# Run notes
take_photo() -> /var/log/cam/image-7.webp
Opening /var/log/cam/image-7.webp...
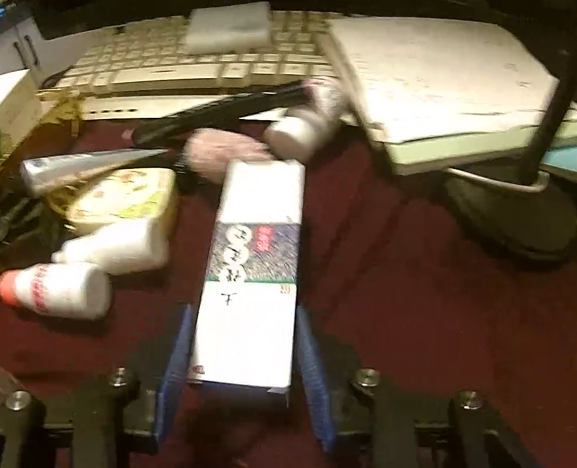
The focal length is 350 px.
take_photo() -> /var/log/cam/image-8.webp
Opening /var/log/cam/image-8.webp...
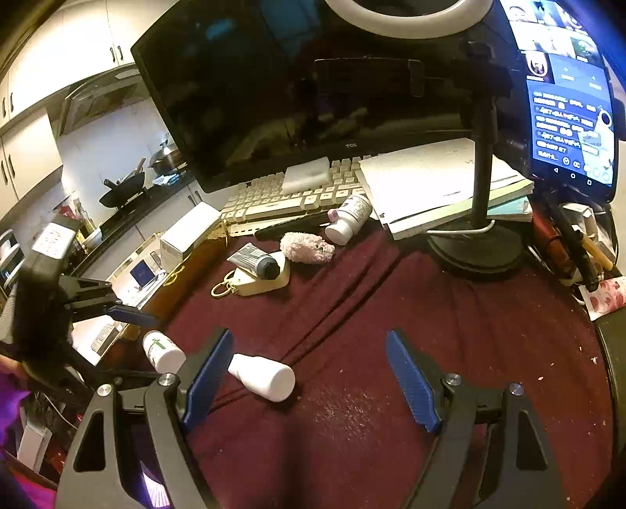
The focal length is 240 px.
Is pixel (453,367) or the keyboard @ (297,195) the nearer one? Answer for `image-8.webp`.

Pixel (453,367) is the nearer one.

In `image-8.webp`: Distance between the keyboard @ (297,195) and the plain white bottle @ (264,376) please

Approximately 11.3 in.

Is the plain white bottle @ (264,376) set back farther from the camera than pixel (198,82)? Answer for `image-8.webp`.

No

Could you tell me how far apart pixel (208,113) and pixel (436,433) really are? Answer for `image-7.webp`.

Just about 8.5 in.

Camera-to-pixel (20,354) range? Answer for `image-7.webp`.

About 5.3 in.

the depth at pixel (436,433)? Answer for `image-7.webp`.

About 2.8 in from the camera.

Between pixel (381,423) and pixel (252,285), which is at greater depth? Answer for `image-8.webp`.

Pixel (252,285) is further.

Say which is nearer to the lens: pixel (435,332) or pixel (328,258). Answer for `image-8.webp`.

Pixel (435,332), it seems.

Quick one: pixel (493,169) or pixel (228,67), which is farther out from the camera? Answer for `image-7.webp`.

pixel (228,67)

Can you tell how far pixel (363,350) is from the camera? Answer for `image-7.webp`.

Its depth is about 5.7 in.

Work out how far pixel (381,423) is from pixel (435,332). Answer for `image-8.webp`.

Estimated: 3.0 in.

